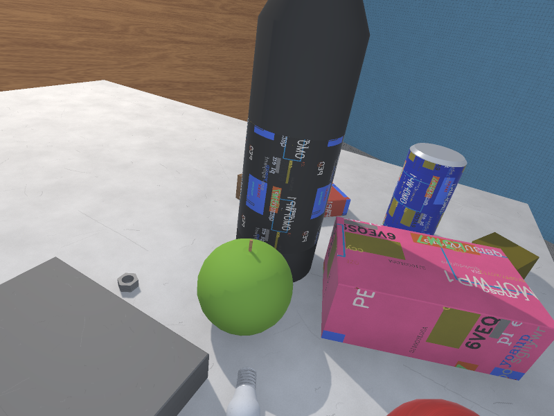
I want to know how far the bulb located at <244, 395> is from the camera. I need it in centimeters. I'd say 21.8 cm.
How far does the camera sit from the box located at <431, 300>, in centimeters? Estimated at 25.7 cm.
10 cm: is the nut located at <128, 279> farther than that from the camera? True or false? true
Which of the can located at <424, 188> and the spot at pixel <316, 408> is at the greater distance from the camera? It would be the can located at <424, 188>.
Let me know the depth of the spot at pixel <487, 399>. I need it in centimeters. The spot at pixel <487, 399> sits about 26.3 cm away.
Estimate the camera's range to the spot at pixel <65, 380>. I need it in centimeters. Looks like 20.2 cm.
